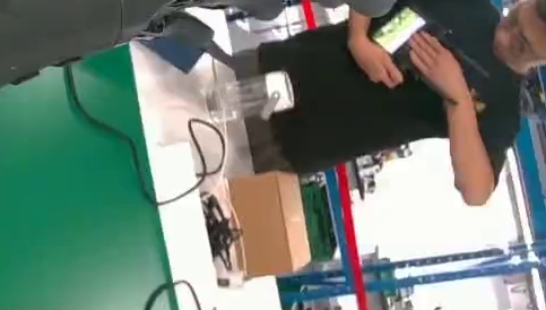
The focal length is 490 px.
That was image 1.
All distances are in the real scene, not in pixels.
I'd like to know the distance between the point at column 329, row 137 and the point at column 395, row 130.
0.16 m
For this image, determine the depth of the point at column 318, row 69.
1.21 m
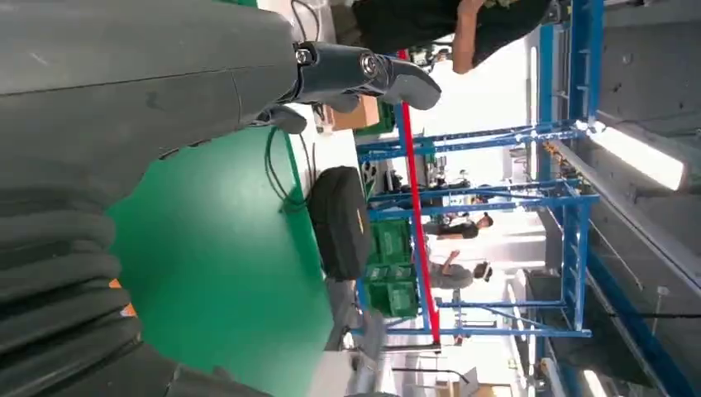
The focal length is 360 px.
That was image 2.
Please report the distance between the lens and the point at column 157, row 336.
0.38 m
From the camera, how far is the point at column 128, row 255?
0.36 m
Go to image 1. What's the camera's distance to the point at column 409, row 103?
1.18 m
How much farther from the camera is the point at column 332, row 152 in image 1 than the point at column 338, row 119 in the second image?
0.22 m
